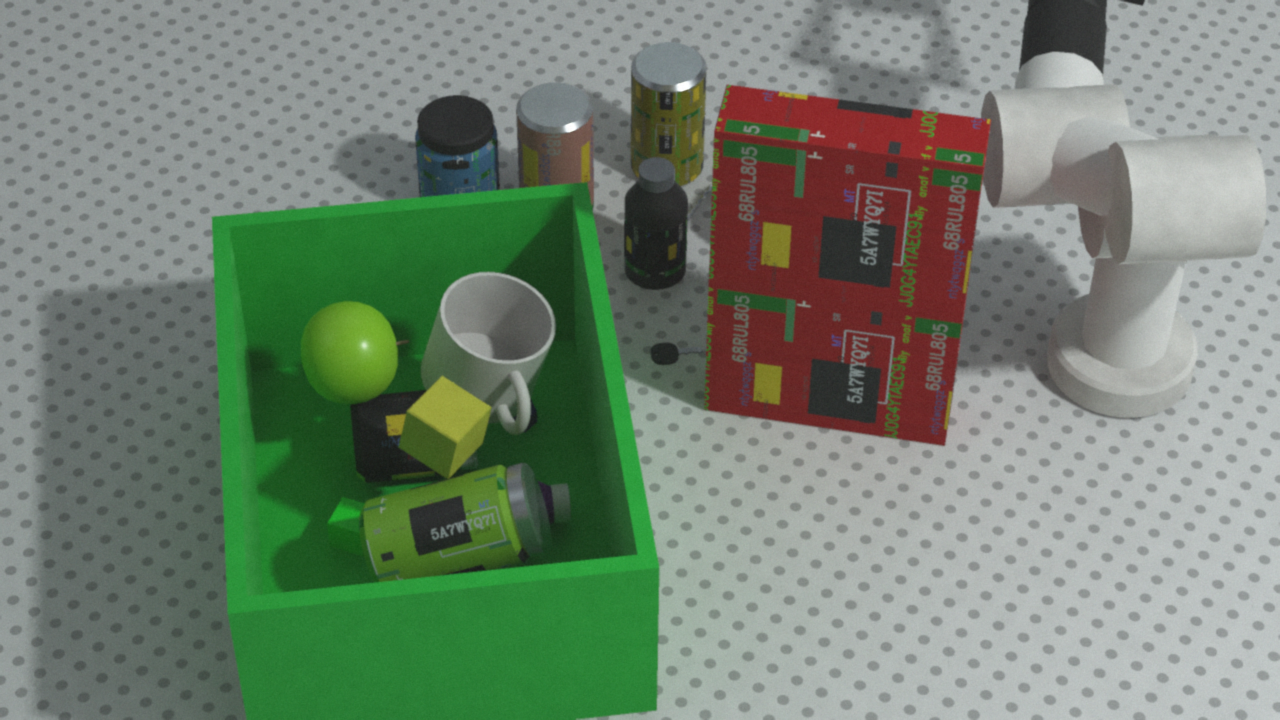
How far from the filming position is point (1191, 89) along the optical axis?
7.946ft

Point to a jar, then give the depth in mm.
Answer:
[456, 147], 2222 mm

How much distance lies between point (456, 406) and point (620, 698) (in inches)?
9.82

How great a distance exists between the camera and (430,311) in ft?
7.026

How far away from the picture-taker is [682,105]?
2249mm

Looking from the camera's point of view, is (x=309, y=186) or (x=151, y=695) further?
(x=309, y=186)

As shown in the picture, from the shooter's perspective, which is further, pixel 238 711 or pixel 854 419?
pixel 854 419

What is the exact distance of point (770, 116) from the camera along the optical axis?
192.6 cm

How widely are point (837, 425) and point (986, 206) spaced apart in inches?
12.09

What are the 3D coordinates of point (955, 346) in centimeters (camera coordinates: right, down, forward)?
(24.7, -1.1, 202.8)

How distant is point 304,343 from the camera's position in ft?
6.611

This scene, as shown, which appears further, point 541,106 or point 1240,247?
point 541,106

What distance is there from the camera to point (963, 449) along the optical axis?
6.928 ft

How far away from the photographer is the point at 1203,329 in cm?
220.7

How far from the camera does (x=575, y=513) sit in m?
2.059

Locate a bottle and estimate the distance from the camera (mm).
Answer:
(655, 227), 2182 mm

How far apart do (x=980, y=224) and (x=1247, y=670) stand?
0.513 metres

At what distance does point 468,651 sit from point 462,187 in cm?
54.2

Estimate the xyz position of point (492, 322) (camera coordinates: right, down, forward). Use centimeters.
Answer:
(-11.9, -3.0, 208.1)
